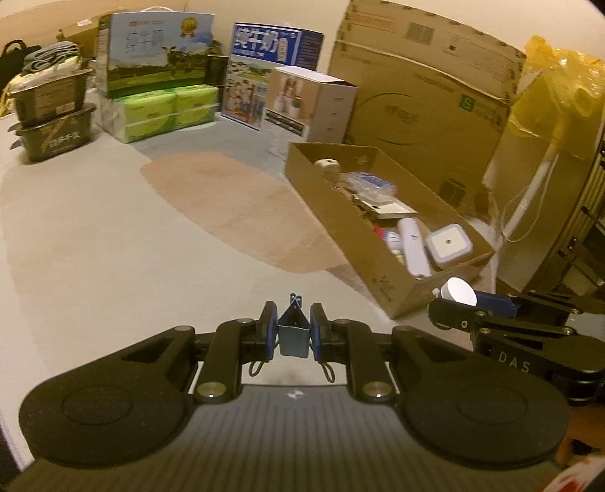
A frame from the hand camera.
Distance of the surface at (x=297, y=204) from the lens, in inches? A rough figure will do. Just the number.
18
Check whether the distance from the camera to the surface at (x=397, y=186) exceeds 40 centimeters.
yep
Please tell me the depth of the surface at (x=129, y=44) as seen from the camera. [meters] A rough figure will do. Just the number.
0.41
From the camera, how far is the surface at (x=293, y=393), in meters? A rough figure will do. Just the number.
0.06
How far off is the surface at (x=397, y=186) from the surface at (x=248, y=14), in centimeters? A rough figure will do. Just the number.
137
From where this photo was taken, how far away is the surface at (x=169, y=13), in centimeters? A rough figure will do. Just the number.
43
